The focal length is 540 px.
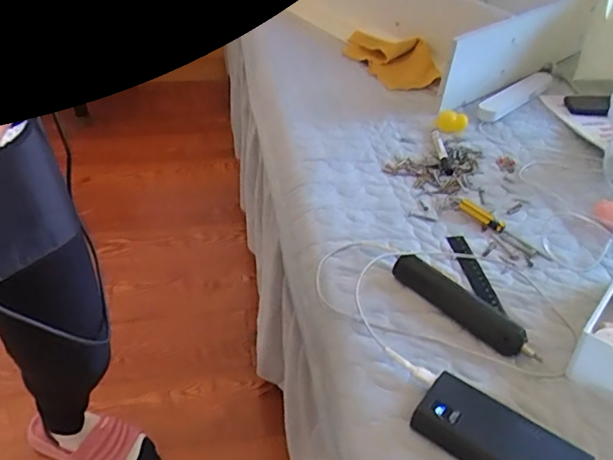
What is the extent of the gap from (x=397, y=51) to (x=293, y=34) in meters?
0.23

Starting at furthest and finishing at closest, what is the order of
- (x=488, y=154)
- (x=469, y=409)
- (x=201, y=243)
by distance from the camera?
1. (x=201, y=243)
2. (x=488, y=154)
3. (x=469, y=409)

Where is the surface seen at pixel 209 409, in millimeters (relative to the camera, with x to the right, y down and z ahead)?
(-182, 336, 1016)

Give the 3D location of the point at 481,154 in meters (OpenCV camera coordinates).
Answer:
(0.291, -0.125, 0.902)

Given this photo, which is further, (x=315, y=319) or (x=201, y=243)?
(x=201, y=243)

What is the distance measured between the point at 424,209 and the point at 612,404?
1.123 feet

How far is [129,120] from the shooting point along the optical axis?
1.70m

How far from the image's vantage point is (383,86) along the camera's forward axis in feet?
3.47

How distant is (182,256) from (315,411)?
772 millimetres

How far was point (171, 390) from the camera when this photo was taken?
3.358 ft

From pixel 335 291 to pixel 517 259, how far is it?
24.6 centimetres

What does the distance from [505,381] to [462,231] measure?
246 millimetres

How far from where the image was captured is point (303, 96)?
102.7 centimetres

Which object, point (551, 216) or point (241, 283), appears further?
point (241, 283)

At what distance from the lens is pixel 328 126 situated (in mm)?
930

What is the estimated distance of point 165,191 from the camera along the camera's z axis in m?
1.56

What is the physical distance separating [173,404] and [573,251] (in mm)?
731

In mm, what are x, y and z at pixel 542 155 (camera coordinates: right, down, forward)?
(393, -124, 904)

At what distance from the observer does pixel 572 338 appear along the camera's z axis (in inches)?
23.05

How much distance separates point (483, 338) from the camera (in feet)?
1.90

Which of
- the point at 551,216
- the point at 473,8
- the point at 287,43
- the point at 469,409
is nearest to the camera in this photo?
the point at 469,409

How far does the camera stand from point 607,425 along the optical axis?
50.2 centimetres

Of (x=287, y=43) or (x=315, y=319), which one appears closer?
(x=315, y=319)
